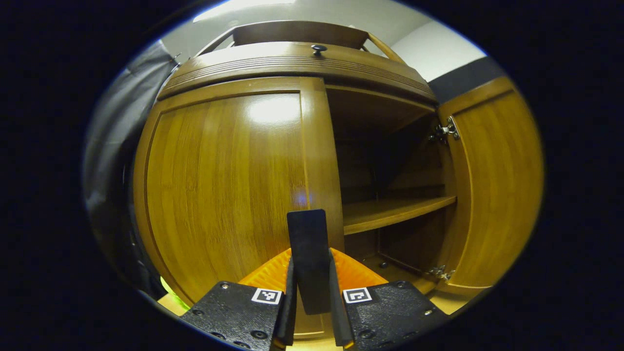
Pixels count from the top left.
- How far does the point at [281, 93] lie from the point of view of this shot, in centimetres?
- Measured from the camera, the point at [281, 93] is 15.9 centimetres away.
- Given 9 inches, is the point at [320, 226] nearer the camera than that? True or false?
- true
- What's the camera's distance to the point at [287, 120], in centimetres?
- Relative to the camera, the point at [287, 120] sits at a depth of 15.7 centimetres.
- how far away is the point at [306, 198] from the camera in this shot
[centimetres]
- In this image, the depth of the point at [306, 198] is roughly 15.0 centimetres.
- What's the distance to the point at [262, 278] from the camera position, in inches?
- Looking through the camera, the point at [262, 278] is about 3.1 inches away.
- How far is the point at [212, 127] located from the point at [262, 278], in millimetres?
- The point at [212, 127] and the point at [262, 278] are 170 millimetres apart.
